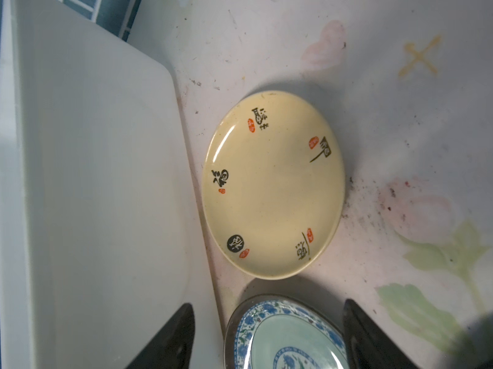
Operator: If the gripper moves to the left, does it get farther from the cream-yellow plate located at <273, 172>? Answer yes or no.
Robot: Yes.
Operator: Which way do you shift the gripper sideways to narrow the gap between it and the patterned plate located at <277, 336>?
Robot: Right.
Operator: Vertical direction only, in the image: which way is the patterned plate located at <277, 336> from the cream-yellow plate located at <273, 172>, up or down?
Robot: Down.
